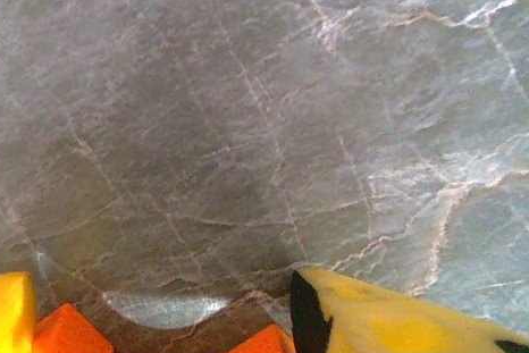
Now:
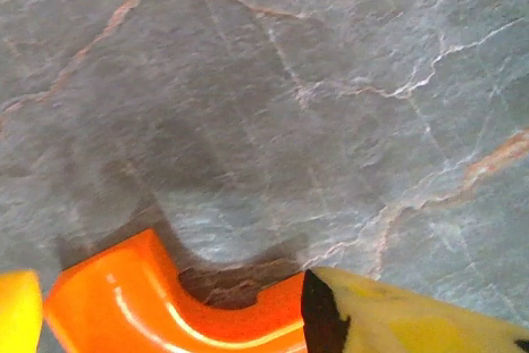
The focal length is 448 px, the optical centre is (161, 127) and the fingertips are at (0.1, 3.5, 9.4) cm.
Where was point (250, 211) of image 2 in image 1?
[256, 200]
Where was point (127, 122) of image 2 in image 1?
[75, 81]
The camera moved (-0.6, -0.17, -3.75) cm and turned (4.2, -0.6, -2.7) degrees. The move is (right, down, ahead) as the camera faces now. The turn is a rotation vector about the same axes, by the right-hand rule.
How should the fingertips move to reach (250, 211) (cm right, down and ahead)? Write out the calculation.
In image 1: (256, 200)
Lens distortion: small
With the camera's turn undone = (256, 200) rotated by (-4.2, 0.6, 2.7) degrees = (258, 239)
Disparity in y = 239 - 211 = 28 px
Pixels from centre = 239 - 127 = 112 px
Depth = (focal length · move down - pixels from centre · move ahead) / disparity = (448 · (-0.17) - 112 · (-3.75)) / 28 = (-76.16 - (-420)) / 28 = 343.84 / 28 = 12.3 cm
Right of the camera = (x - centre x) · depth / focal length = (250 - 161) · 12.3 / 448 = 2.4 cm
Down from the camera = (y - centre y) · depth / focal length = (211 - 127) · 12.3 / 448 = 2.3 cm
Offset = (right, down, depth) - fingertips = (2.4, 2.3, 12.3) - (0.1, 3.5, 9.4) = (2.3, -1.2, 2.9) cm
Would the fingertips close on that exact spot? no
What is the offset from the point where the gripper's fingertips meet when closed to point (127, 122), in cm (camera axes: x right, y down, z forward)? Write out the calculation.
In image 1: (75, 81)
Lens distortion: small
With the camera's turn undone = (75, 81) rotated by (-4.2, 0.6, 2.7) degrees = (82, 110)
Disparity in x = 82 - 127 = -45 px
Pixels from centre = 82 - 161 = -79 px
Depth = (focal length · move right - pixels from centre · move ahead) / disparity = (448 · (-0.6) - (-79) · (-3.75)) / (-45) = (-268.8 - 296.25) / (-45) = -565.05 / (-45) = 12.6 cm
Right of the camera = (x - centre x) · depth / focal length = (127 - 161) · 12.6 / 448 = -1.0 cm
Down from the camera = (y - centre y) · depth / focal length = (122 - 127) · 12.6 / 448 = -0.1 cm
Offset = (right, down, depth) - fingertips = (-1.0, -0.1, 12.6) - (0.1, 3.5, 9.4) = (-1.1, -3.6, 3.2) cm
Would the fingertips close on that exact spot? no
